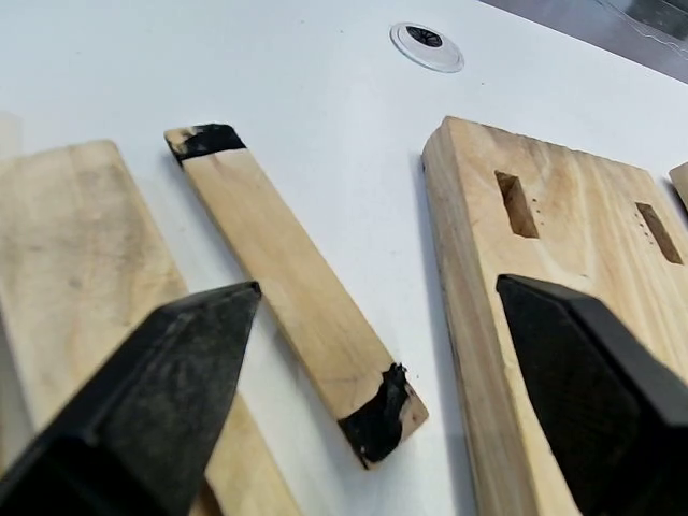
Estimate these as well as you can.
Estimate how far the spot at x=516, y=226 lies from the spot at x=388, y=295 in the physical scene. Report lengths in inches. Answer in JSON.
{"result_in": 3.2}
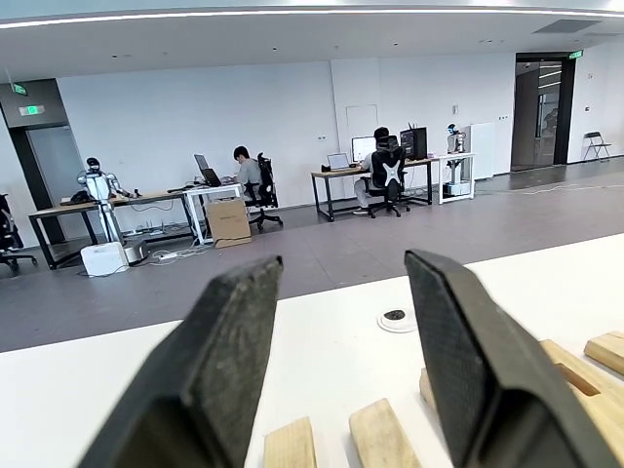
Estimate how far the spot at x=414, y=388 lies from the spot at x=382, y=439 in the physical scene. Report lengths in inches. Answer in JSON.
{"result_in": 2.9}
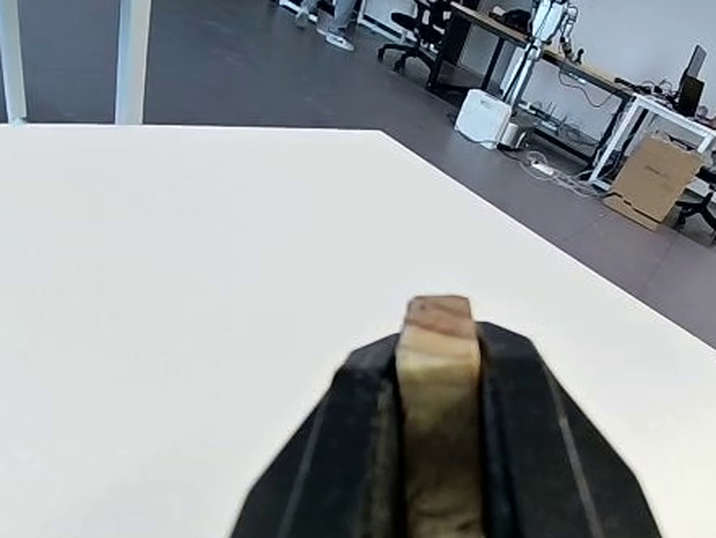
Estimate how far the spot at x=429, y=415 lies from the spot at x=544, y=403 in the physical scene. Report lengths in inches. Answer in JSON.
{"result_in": 0.7}
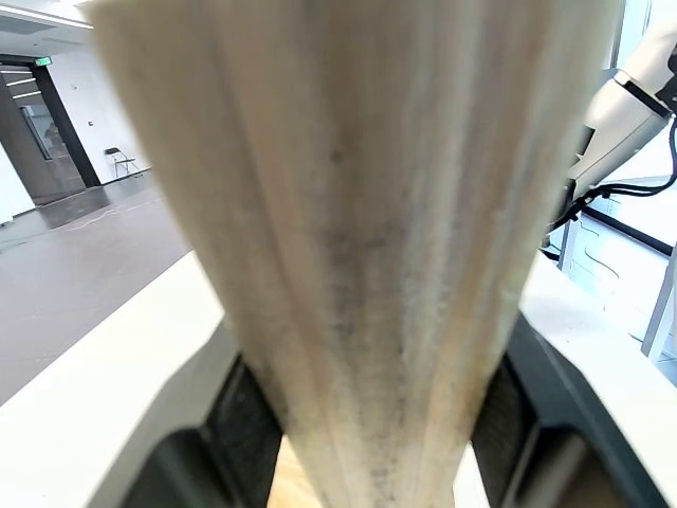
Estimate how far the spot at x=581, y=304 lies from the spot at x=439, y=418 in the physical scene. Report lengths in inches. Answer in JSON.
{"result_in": 16.6}
